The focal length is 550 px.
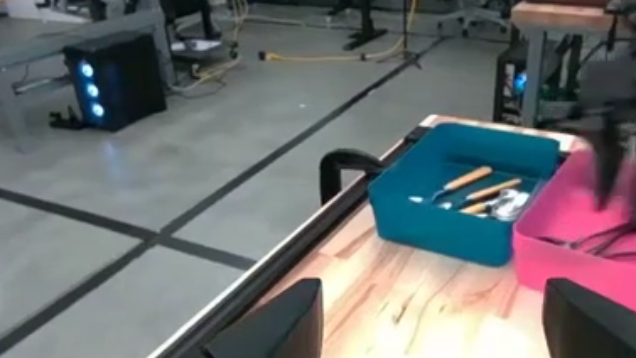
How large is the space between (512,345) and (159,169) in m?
2.594

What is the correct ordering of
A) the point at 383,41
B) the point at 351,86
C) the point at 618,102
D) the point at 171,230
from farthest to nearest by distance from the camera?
1. the point at 383,41
2. the point at 351,86
3. the point at 171,230
4. the point at 618,102

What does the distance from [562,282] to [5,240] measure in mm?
2671

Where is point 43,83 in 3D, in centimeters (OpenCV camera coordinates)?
(-157.0, -54.4, 337.4)

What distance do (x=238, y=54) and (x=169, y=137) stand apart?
1.666m

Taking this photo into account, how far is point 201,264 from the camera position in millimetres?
2105

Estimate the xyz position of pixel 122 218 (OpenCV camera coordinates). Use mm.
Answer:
(-837, 175, 2470)

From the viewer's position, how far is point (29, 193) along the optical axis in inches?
109.16

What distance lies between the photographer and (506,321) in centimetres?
51.4

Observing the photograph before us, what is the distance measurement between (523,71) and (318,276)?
2.249 meters

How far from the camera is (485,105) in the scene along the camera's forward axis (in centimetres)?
332.1

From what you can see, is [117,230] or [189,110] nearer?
[117,230]

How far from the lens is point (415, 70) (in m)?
4.061

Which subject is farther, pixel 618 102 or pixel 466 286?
pixel 466 286

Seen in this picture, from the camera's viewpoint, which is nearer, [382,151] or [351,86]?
[382,151]

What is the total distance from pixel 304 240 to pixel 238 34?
15.611ft

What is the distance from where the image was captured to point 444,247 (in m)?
0.620

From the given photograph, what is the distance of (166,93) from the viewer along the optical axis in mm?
3811

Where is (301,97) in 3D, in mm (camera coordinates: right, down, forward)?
(-100, -539, 3700)

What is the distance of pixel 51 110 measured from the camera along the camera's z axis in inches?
143.55

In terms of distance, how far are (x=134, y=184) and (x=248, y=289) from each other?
2314 millimetres

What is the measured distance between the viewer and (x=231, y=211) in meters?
2.426

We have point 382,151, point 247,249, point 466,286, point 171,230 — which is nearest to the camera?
point 466,286
